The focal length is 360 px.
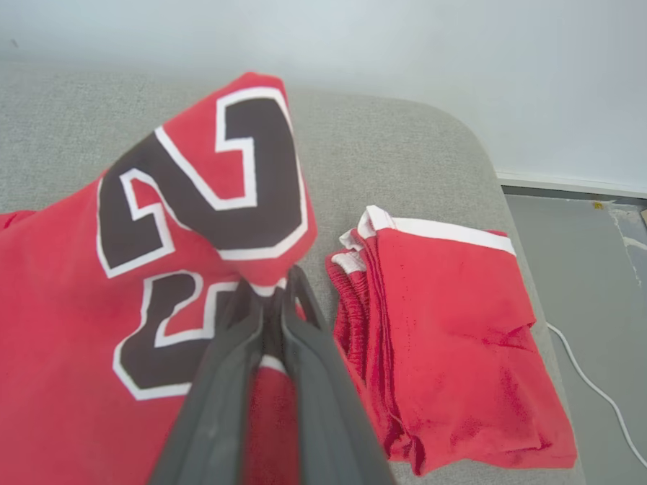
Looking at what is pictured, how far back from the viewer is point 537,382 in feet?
0.828

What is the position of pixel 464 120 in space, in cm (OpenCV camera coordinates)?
(21.7, -18.9, 58.8)

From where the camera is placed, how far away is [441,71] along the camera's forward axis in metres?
0.502

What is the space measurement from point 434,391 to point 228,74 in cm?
43.3

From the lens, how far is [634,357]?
756 mm

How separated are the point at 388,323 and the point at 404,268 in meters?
0.037

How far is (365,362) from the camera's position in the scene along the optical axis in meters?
0.216

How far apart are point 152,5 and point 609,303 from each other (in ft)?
3.205

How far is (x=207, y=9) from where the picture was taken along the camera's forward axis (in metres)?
0.385

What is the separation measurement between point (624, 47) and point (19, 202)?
2.295 feet

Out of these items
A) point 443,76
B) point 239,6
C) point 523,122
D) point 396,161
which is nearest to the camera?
point 396,161

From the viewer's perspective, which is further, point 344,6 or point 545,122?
point 545,122

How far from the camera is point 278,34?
424mm

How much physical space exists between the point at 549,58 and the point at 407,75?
7.43 inches

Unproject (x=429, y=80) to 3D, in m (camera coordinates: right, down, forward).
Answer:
(0.142, -0.221, 0.512)

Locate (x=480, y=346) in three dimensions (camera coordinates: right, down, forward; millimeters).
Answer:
(106, 71, 250)

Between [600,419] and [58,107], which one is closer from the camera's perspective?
[58,107]

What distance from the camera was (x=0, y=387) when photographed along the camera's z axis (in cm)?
15.0

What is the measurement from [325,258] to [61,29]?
406 millimetres

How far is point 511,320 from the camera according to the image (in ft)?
0.880

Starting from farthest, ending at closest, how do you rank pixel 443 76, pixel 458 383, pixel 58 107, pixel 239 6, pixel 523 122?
pixel 523 122
pixel 443 76
pixel 239 6
pixel 58 107
pixel 458 383

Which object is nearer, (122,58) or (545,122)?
(122,58)

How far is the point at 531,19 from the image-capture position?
1.483ft
